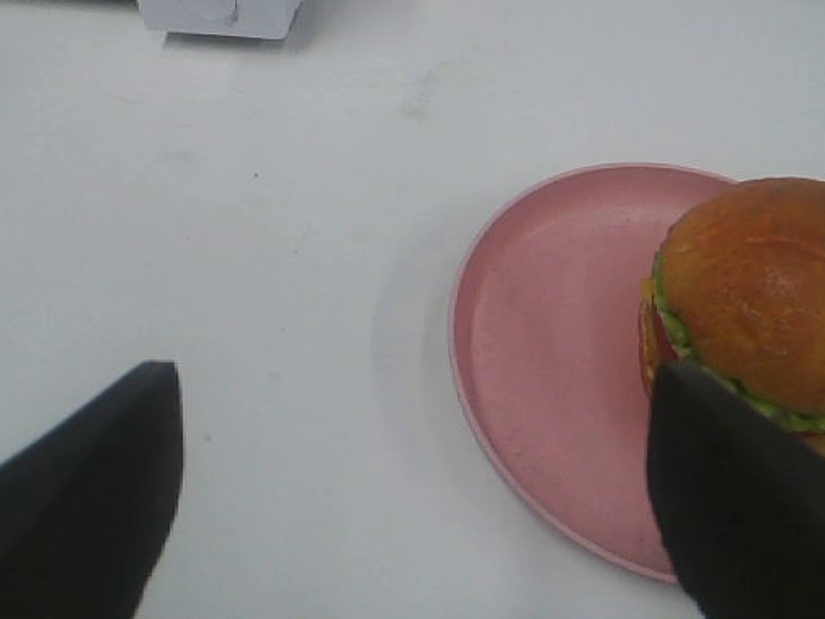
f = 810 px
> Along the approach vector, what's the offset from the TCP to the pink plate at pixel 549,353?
23.5 centimeters
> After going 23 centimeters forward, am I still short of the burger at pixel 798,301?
No
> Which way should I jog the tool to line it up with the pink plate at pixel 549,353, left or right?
Right
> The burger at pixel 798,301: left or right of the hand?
Right
